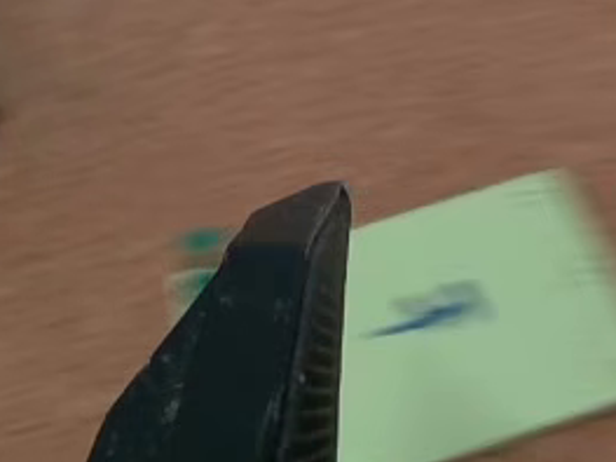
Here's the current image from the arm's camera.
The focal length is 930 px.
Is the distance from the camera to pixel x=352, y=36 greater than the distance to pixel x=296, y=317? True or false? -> True
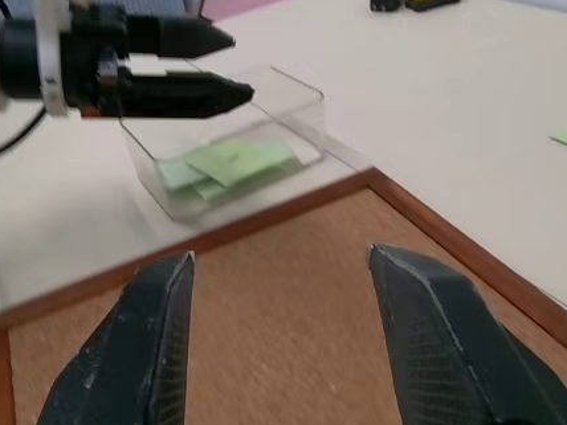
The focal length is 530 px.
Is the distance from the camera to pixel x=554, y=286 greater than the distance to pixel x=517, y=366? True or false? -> True
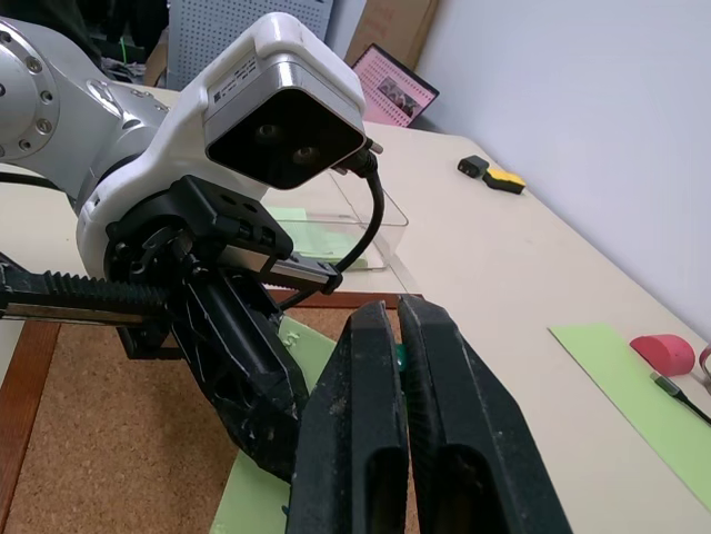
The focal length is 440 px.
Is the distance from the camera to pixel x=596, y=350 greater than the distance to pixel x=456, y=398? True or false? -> True
